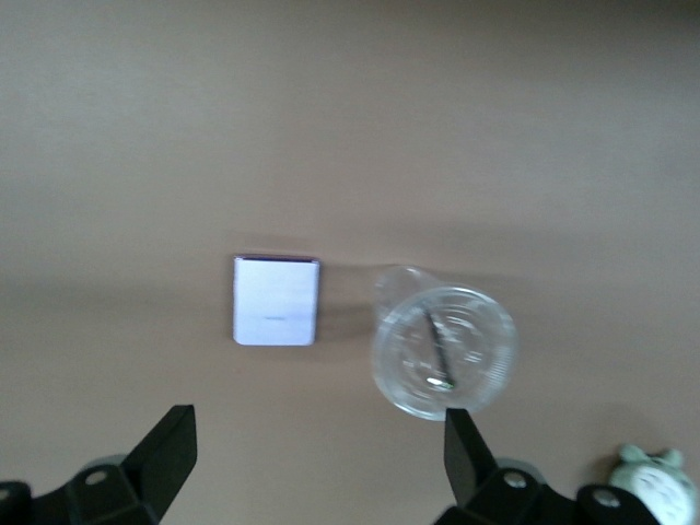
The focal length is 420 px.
Gripper needs to face the phone @ (276, 287). What's the shift across and up/down? No need to be exact.
You'd go 6 cm left and 1 cm up.
